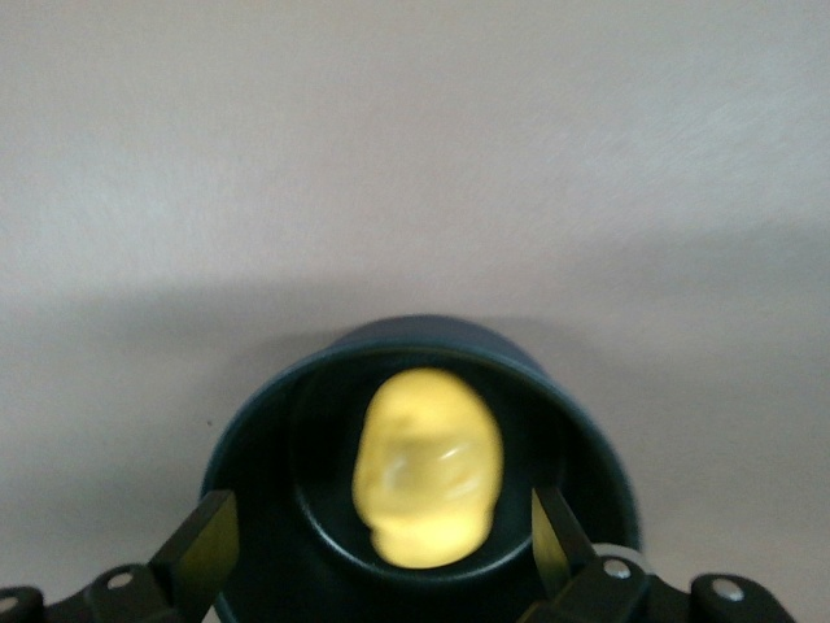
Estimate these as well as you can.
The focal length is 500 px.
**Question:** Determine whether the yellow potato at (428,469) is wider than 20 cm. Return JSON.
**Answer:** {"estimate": false}

